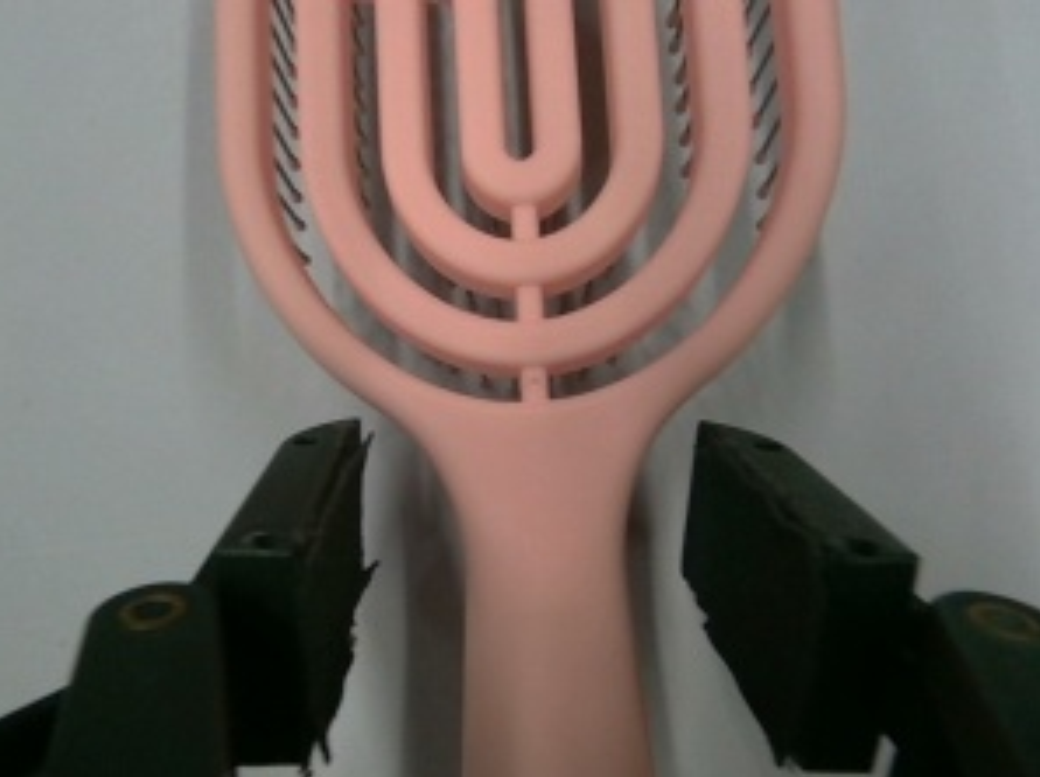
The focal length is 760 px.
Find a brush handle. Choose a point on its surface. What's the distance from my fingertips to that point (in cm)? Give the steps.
Where the fingertips would meet: at (510, 464), depth ≈ 11.2 cm
Brush handle: at (558, 754), depth ≈ 8.7 cm
Forward = object depth − fingertip depth = 8.7 − 11.2 = -2.5 cm
Right of the fingertips ≈ 0.3 cm
Down from the fingertips ≈ 3.2 cm
Distance = √(forward² + right² + down²) = √((-2.5)² + 0.3² + 3.2²) = 4.1 cm
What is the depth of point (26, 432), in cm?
12.0
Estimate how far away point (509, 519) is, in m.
0.093
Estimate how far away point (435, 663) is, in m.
0.114
